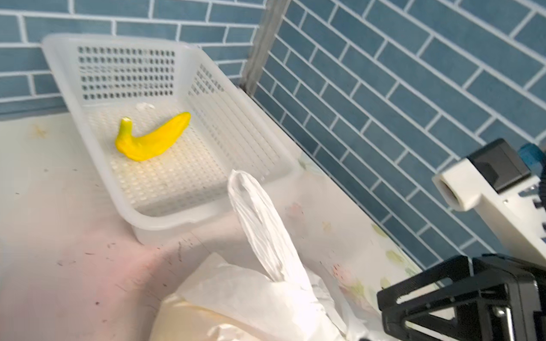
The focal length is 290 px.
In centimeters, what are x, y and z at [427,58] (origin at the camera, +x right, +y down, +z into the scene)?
(26.7, -18.1, 54.0)

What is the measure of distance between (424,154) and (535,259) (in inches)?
16.14

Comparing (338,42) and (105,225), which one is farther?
(338,42)

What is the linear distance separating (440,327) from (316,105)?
0.54m

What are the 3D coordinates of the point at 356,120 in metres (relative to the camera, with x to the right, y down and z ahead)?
(0.177, -0.098, 0.650)

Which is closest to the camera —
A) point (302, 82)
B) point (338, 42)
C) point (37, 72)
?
point (37, 72)

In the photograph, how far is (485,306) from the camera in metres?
0.20

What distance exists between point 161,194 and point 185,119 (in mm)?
138

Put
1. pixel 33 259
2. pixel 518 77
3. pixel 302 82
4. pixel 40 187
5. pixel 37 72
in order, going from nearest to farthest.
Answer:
pixel 33 259, pixel 40 187, pixel 37 72, pixel 518 77, pixel 302 82

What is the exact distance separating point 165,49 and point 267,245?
16.86 inches

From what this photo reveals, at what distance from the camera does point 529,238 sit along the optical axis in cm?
19.0

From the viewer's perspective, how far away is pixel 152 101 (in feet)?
1.81

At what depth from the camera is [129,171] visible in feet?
1.40

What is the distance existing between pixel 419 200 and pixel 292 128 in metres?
0.33

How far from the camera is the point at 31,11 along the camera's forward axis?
37.4 cm

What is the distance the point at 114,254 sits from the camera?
1.122 feet

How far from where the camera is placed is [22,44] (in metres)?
0.39

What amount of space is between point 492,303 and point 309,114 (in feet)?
1.86

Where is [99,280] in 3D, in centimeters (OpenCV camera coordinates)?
(-20.5, 12.1, 31.6)

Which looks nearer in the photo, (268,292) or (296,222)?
(268,292)

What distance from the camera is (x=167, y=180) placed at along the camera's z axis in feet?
1.47

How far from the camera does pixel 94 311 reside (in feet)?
0.96

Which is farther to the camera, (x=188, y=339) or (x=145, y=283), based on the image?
(x=145, y=283)
